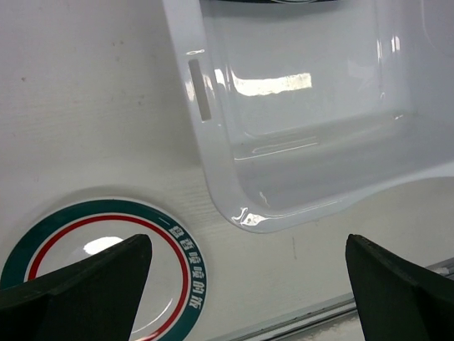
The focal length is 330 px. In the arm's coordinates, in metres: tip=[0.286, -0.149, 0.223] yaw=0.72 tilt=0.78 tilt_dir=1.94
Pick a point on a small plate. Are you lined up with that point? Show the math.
Small plate: pixel (80, 230)
Going straight down, the gripper lands at: (215, 210)
Error right in the image ≈ -0.112 m
Error up in the image ≈ -0.037 m
Image right, in the arm's axes = (cos(yaw), sin(yaw)) = (cos(0.72), sin(0.72)) = (0.752, 0.659)
Image up, in the arm's axes = (-sin(yaw), cos(yaw)) = (-0.659, 0.752)
Move = error right × image right + error up × image up = -0.112 × (0.752, 0.659) + (-0.037) × (-0.659, 0.752) = (-0.060, -0.102) m
Target = tip + move = (0.286, -0.149) + (-0.060, -0.102) = (0.226, -0.251) m
Distance to move = √((-0.060)² + (-0.102)²) = 0.118 m
Lined up (within 0.02 m)? 0.118 ≥ 0.02, so no
